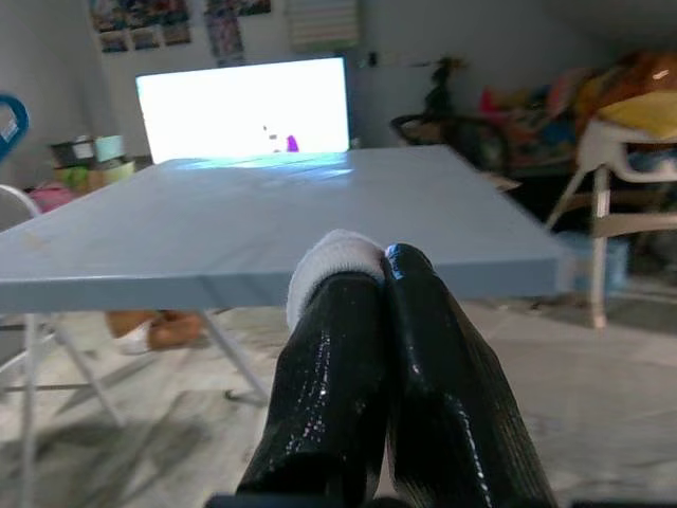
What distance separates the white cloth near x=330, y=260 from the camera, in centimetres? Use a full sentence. Measured from the camera, the white cloth near x=330, y=260 is 8.7 centimetres away.
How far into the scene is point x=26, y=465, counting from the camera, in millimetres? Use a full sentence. The range from the camera to point x=26, y=465 is 898 millimetres.
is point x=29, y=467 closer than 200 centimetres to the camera yes
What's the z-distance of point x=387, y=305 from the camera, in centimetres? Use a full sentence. The z-distance from the camera to point x=387, y=305 is 7.5 centimetres.
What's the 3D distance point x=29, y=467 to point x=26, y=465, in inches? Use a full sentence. As the crow flies, point x=29, y=467 to point x=26, y=465 is 0.3 inches.
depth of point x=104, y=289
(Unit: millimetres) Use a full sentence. Point x=104, y=289 lies at roughly 493 millimetres from the camera.
